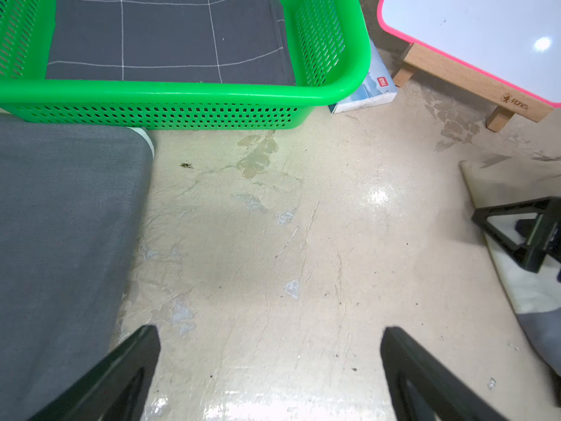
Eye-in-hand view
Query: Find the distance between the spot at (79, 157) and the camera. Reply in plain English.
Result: The distance between the camera and the spot at (79, 157) comes out to 21.2 centimeters.
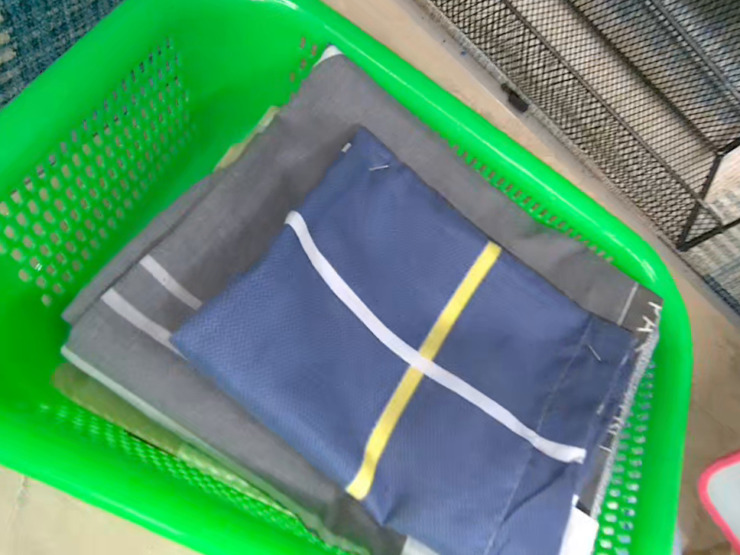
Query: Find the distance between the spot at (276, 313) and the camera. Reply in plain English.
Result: The distance between the camera and the spot at (276, 313) comes out to 24.5 centimeters.
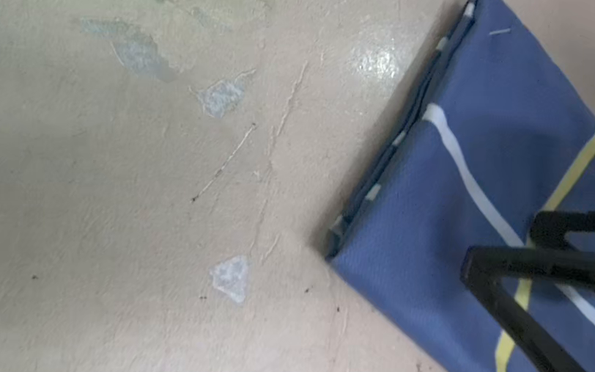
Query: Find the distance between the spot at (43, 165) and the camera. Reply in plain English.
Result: The distance between the camera and the spot at (43, 165) comes out to 17.3 centimeters.
